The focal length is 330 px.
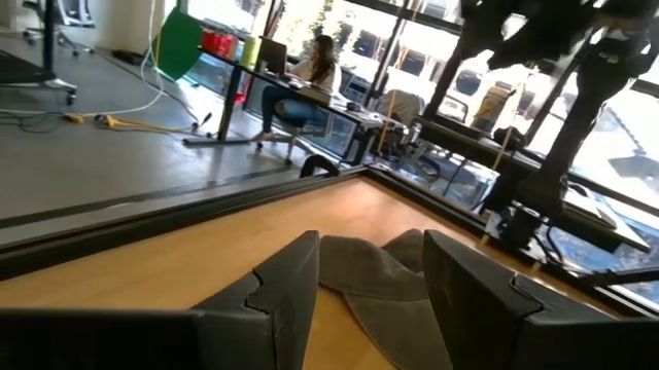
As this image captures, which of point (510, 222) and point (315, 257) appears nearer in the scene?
point (315, 257)

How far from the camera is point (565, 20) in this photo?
304 mm

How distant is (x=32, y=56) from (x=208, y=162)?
2502mm

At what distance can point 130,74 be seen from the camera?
448.5cm

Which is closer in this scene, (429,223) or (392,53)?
(429,223)

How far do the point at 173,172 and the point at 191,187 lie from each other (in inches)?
9.57

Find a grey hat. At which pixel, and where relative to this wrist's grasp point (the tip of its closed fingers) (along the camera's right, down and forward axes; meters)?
[376,272], offset (0.040, 0.078, 0.275)

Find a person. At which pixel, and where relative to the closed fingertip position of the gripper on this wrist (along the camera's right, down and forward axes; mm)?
(314, 77), offset (-178, -1055, 2991)

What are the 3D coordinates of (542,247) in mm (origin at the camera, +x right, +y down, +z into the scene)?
(440, 123, 694)

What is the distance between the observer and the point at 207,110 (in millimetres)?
3929

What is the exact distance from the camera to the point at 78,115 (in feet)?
9.028

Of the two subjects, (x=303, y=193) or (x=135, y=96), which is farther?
(x=135, y=96)

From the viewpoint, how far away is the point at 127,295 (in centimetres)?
27.4

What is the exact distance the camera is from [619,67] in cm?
50.2

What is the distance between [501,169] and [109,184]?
7.127ft

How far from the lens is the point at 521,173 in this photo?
106.8 cm

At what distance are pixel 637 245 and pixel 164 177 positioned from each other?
2.545 m

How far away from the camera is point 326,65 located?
122.64 inches

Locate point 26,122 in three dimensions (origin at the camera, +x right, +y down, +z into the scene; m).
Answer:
(-2.200, -0.473, 2.366)
